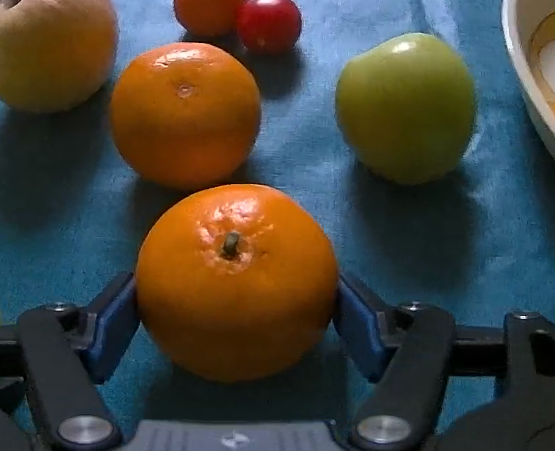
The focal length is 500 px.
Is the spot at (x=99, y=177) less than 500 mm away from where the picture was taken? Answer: yep
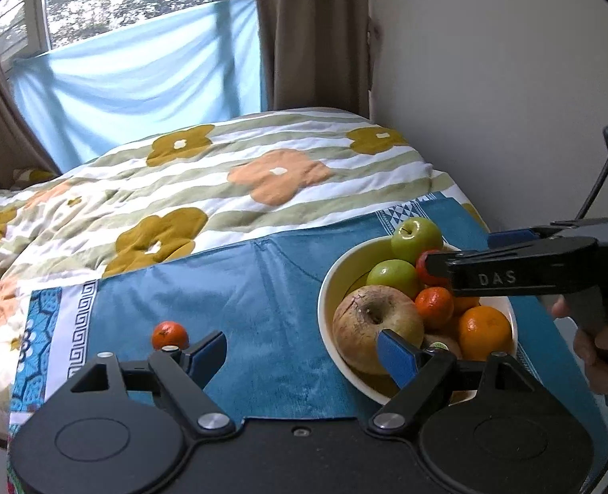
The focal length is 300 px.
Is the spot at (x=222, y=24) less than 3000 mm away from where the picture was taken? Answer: yep
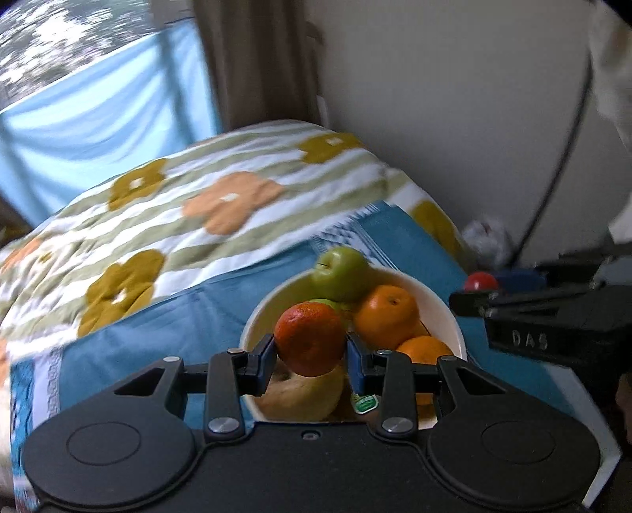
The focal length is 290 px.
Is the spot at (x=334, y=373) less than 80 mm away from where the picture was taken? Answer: nope
